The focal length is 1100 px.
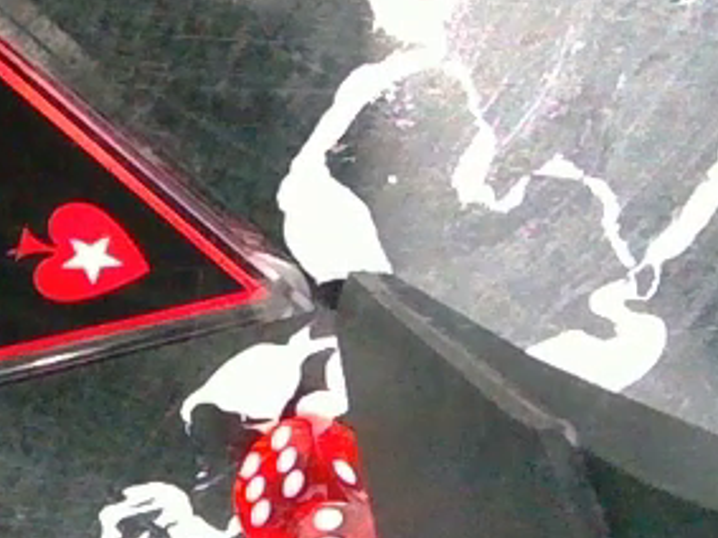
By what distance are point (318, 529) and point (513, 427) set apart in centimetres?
6.6

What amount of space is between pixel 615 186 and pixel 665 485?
82mm

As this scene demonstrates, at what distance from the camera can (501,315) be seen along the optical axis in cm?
16.7

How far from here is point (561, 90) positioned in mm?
149

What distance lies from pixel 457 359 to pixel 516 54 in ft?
0.158

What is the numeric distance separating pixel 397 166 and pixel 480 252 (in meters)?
0.019

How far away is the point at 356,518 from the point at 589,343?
4.3 centimetres

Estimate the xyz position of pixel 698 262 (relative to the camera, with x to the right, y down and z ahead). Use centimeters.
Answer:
(4.5, -0.2, 17.0)

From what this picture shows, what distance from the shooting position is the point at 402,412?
13.0 centimetres

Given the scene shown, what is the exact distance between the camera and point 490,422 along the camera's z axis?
10.4 cm

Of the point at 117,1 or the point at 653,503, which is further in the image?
the point at 117,1

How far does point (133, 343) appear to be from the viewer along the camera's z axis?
0.155 m

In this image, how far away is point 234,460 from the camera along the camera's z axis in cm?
17.2

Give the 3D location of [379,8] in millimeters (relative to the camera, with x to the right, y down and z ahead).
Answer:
(2, -32, 136)

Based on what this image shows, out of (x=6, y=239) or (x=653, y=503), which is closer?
(x=653, y=503)

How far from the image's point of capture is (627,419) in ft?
0.335

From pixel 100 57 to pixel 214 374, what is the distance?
0.053 metres

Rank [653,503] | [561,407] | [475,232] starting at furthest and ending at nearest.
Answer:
[475,232]
[561,407]
[653,503]

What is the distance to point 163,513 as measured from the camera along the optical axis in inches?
6.90

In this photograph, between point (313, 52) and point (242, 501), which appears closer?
point (313, 52)

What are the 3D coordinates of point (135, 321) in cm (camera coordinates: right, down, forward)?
(-3.1, 0.7, 15.2)

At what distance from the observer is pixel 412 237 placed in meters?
0.156

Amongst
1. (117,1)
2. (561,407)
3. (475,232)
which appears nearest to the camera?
(561,407)
